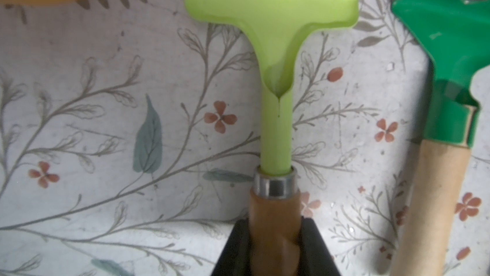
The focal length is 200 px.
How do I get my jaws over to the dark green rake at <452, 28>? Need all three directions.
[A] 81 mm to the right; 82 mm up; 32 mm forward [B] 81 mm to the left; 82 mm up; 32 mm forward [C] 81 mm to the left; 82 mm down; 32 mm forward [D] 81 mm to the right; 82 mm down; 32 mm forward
A
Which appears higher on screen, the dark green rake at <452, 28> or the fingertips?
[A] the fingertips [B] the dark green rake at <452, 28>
B
